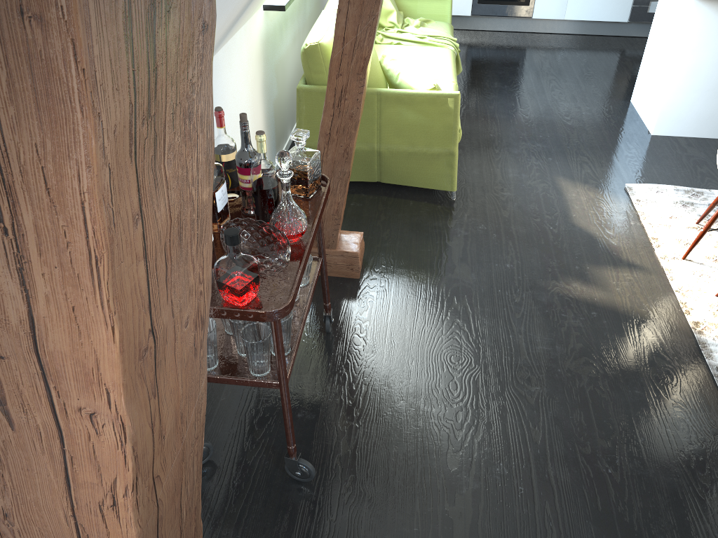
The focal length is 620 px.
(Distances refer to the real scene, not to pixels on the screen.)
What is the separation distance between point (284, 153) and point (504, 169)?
236cm

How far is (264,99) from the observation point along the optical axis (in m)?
3.35

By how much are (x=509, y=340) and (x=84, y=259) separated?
2439 millimetres

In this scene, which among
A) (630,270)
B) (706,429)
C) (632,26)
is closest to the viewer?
(706,429)

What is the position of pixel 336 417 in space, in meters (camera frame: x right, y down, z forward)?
(-0.08, 0.53, 2.24)

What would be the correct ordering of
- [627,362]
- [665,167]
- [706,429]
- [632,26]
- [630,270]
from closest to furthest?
1. [706,429]
2. [627,362]
3. [630,270]
4. [665,167]
5. [632,26]

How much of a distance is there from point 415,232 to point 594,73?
296 cm

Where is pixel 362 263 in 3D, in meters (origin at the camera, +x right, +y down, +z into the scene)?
(0.02, -0.03, 2.96)

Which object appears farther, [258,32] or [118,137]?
[258,32]

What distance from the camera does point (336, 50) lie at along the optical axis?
2.29 m

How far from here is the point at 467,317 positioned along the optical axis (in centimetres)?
268

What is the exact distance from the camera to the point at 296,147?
2.07 metres

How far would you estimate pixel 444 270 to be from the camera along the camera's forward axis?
2.95 meters

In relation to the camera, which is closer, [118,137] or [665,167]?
[118,137]

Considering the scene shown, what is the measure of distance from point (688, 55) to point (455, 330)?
2.63m

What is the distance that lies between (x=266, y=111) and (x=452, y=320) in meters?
1.60

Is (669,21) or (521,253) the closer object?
(521,253)

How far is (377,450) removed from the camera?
2.12 meters

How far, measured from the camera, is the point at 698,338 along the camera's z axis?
8.43ft

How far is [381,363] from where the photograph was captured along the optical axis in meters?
2.45

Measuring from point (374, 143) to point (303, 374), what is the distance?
147 centimetres

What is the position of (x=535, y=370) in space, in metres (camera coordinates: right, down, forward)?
(0.69, 0.40, 2.43)

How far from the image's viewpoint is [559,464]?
6.83ft
